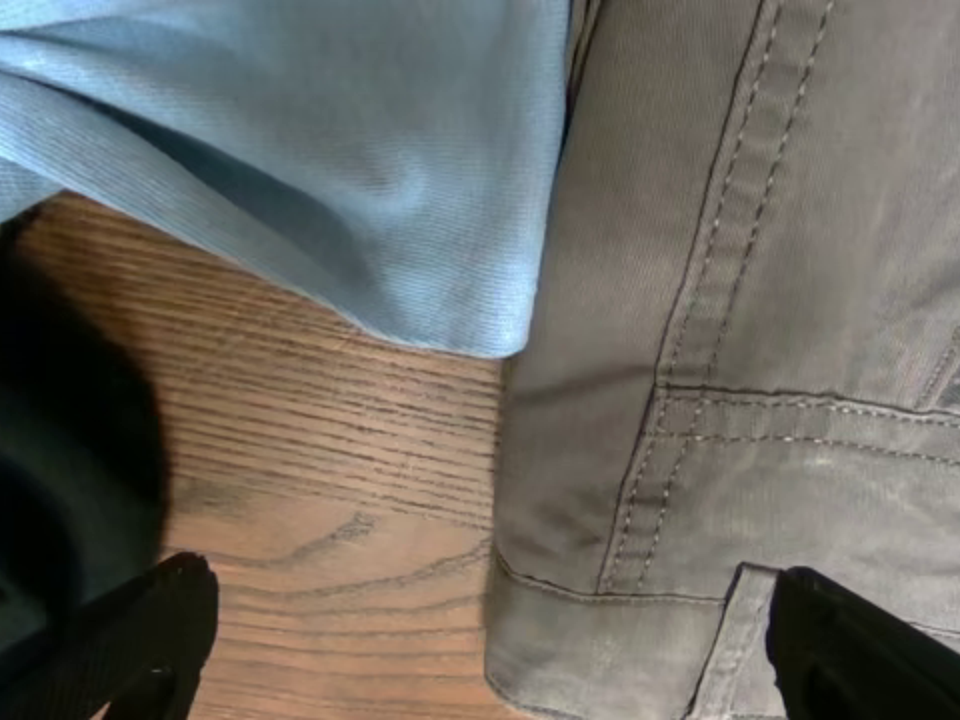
From the wrist cam's viewpoint, getting the tool on the light blue garment located at (323, 133) means going up.
Along the gripper's pointing direction, the grey cloth located at (821, 391) lies ahead of the fingertips by 0.041 m.
In the left-right direction, the grey cloth located at (821, 391) is displaced from the claw by 0.064 m right.
The lateral correction needed for the light blue garment located at (323, 133) is to the left.
The forward offset of the light blue garment located at (323, 133) from the gripper's fingertips along the tool axis is 0.040 m.
